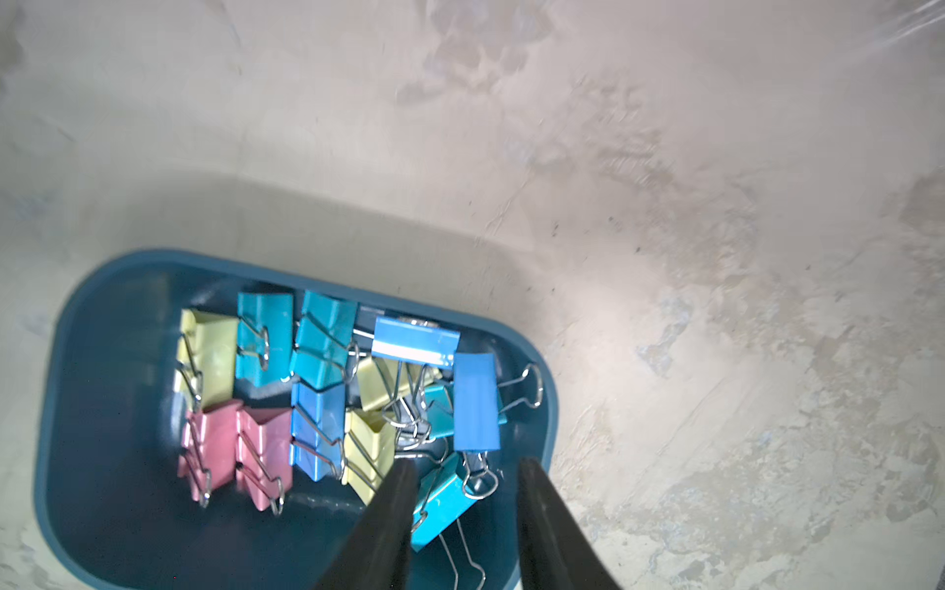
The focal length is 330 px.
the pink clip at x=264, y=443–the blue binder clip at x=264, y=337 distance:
6.0 cm
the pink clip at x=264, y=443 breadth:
3.5 cm
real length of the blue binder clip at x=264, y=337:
5.4 cm
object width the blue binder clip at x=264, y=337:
3.5 cm
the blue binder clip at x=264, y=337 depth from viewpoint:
20.3 cm
